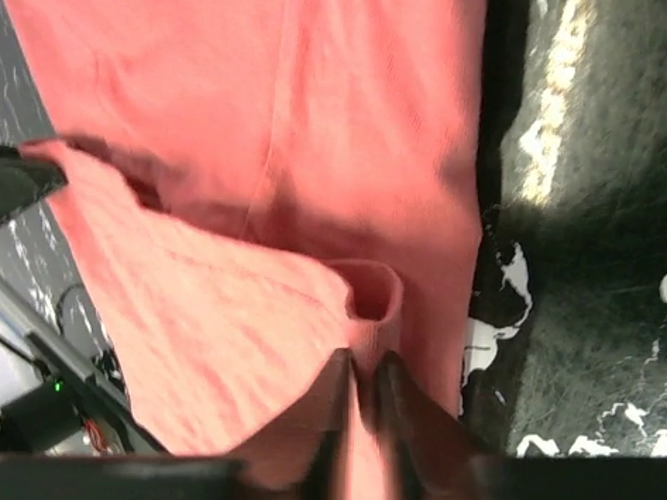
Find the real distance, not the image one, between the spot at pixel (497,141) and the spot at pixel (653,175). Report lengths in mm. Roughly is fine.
~35 mm
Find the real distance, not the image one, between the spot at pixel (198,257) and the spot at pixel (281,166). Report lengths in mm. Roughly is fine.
~57 mm
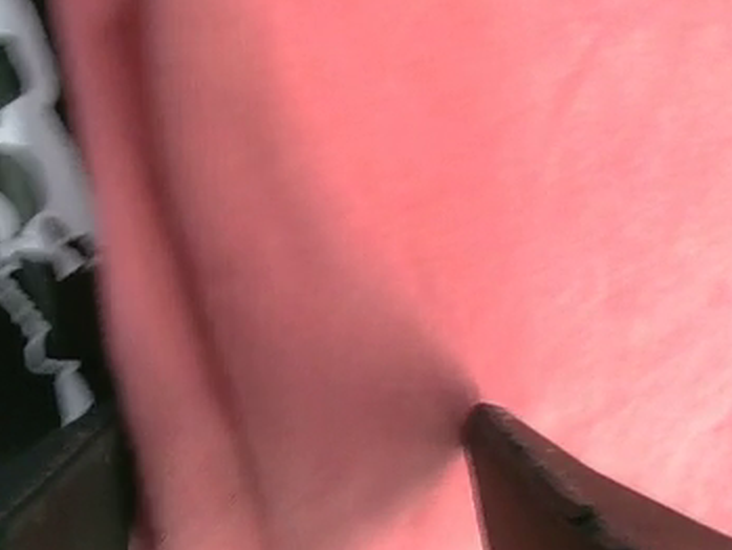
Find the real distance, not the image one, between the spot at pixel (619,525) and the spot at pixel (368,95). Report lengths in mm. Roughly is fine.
~69 mm
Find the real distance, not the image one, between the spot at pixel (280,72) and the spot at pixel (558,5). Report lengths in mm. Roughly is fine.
~50 mm
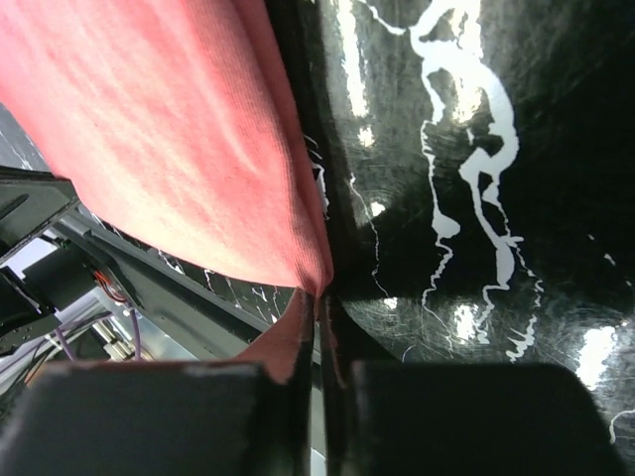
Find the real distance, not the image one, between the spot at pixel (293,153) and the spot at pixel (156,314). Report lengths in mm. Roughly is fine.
~370 mm
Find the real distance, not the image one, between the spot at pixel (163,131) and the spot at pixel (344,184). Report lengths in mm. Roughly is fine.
~67 mm
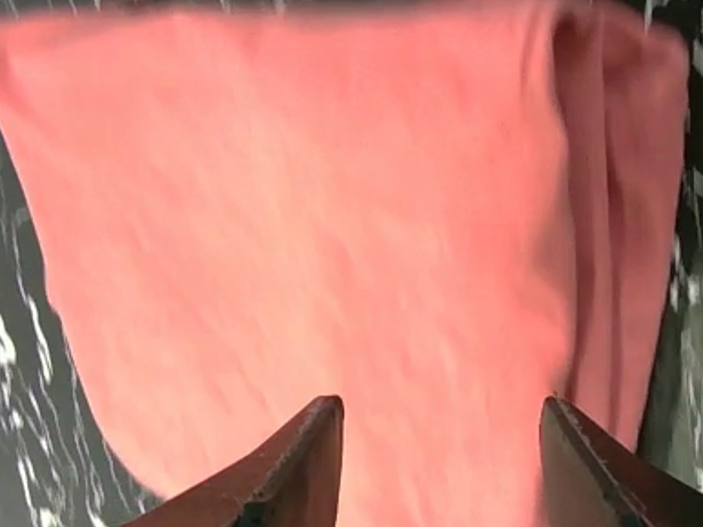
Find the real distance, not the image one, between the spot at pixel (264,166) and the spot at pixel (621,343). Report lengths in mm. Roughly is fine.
~118 mm
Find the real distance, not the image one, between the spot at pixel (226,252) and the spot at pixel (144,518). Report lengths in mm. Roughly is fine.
~171 mm
